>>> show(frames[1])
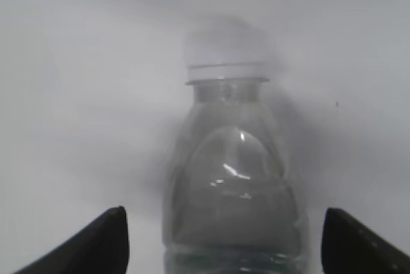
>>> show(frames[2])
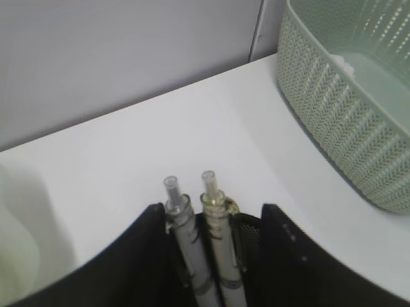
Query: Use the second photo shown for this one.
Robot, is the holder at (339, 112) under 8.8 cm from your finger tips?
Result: no
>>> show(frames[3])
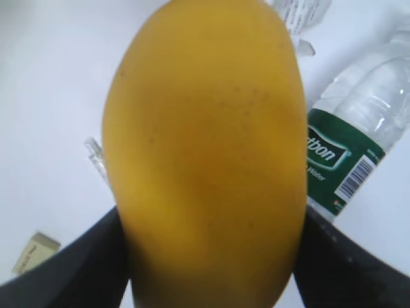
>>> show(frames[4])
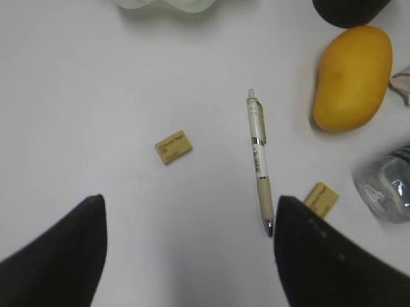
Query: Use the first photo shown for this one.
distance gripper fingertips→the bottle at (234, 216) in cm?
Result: 3.4
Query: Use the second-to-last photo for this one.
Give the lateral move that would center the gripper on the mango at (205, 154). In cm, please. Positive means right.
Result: -0.2
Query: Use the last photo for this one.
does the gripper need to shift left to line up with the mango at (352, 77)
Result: no
